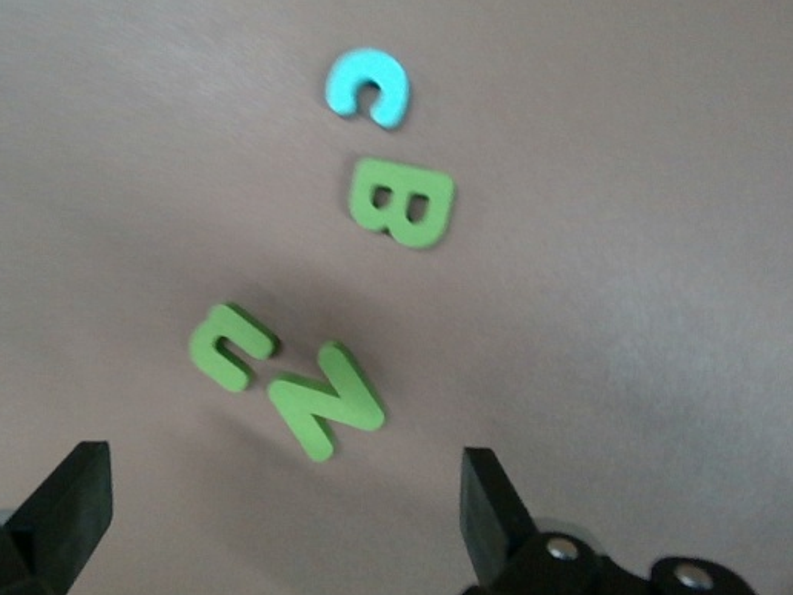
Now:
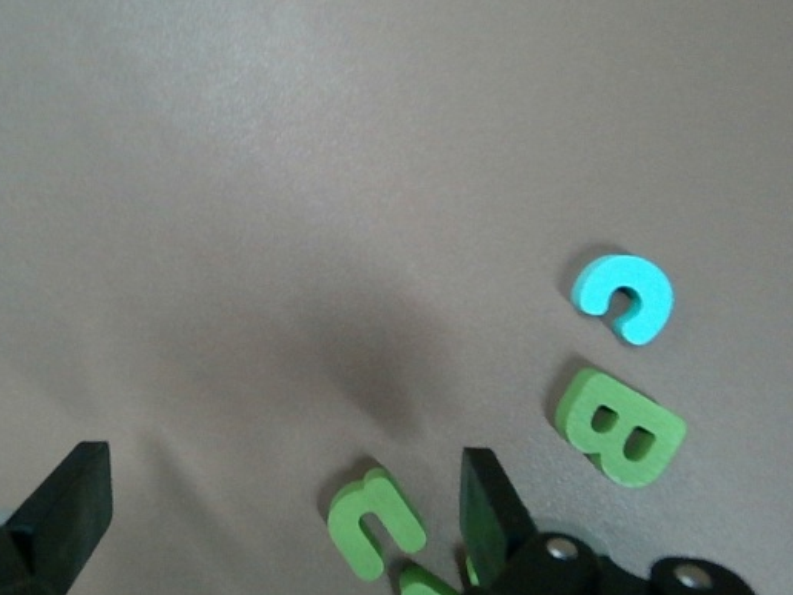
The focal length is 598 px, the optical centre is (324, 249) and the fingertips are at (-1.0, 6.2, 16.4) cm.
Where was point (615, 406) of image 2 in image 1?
[388, 181]
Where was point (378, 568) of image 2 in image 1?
[242, 379]
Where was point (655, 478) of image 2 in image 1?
[439, 232]
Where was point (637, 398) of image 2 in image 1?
[404, 170]
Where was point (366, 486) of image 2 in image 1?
[210, 315]
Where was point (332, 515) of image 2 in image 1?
[190, 347]
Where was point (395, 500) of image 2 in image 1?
[237, 320]
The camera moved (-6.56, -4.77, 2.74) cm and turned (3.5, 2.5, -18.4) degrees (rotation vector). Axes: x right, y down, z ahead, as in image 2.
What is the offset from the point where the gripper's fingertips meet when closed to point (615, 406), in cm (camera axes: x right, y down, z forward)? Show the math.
Same point in image 1: (388, 181)
Lens distortion: small
Corrected for the turn = (388, 181) rotated by (-3.5, -2.5, 18.4) degrees = (374, 237)
Disparity in x = 374 − 615 = -241 px
Pixels from centre = 374 − 324 = 50 px
Depth = (focal length × move right − pixels from centre × move ahead) / disparity = (598 × (-6.56) − 50 × 2.74) / (-241) = (-3922.88 − 137) / (-241) = -4059.88 / (-241) = 16.8 cm
Right of the camera ≈ 8.3 cm
Down from the camera ≈ 4.5 cm
Offset = (right, down, depth) − fingertips = (8.3, 4.5, 16.8) − (-1.0, 6.2, 16.4) = (9.3, -1.7, 0.4) cm
Between the fingers? no
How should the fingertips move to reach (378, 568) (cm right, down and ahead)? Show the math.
Same point in image 1: (242, 379)
Lens distortion: small
Corrected for the turn = (242, 379) rotated by (-3.5, -2.5, 18.4) degrees = (171, 381)
Disparity in x = 171 − 378 = -207 px
Pixels from centre = 171 − 324 = -153 px
Depth = (focal length × move right − pixels from centre × move ahead) / disparity = (598 × (-6.56) − (-153) × 2.74) / (-207) = (-3922.88 − (-419.22)) / (-207) = -3503.66 / (-207) = 16.9 cm
Right of the camera = (x − centre x) × depth / focal length = (378 − 324) × 16.9 / 598 = 1.5 cm
Down from the camera = (y − centre y) × depth / focal length = (568 − 249) × 16.9 / 598 = 9.0 cm
Offset = (right, down, depth) − fingertips = (1.5, 9.0, 16.9) − (-1.0, 6.2, 16.4) = (2.5, 2.8, 0.5) cm
Between the fingers? no
